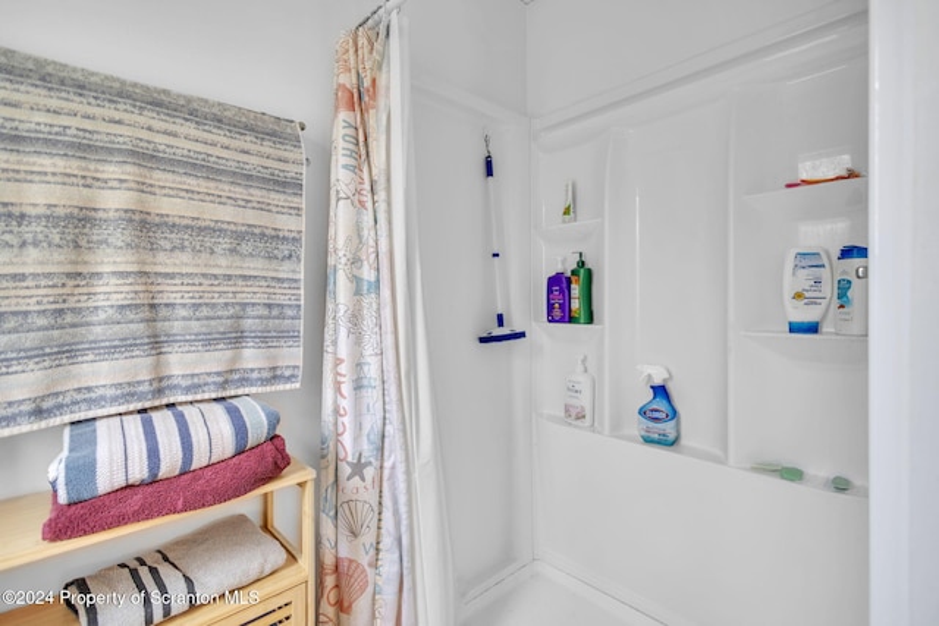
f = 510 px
**Question:** What distance is the green bottle seen at x=581, y=292 from the camera at (mm)? Answer in JSON.
**Answer:** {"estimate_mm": 1647}

**Question:** Identify the one closer to the camera: the spray bottle seen at x=658, y=409 or the shampoo bottle seen at x=851, y=291. Answer in JSON.
**Answer:** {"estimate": "shampoo bottle"}

**Question:** What's the range from the camera to the blue striped folded towel seen at x=154, y=443 (mm)? Answer in JSON.
**Answer:** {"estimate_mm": 898}

**Question:** Estimate the camera's range to the spot at pixel x=627, y=525. Answer in mm. Answer in JSON.
**Answer:** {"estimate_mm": 1565}

**Question:** closest to cam between the blue squeegee and the spot at pixel x=163, y=299? Answer in JSON.
**Answer:** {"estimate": "spot at pixel x=163, y=299"}

**Question:** Distance of the spot at pixel x=172, y=213 from the lens (mm)? Answer in JSON.
**Answer:** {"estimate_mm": 1014}

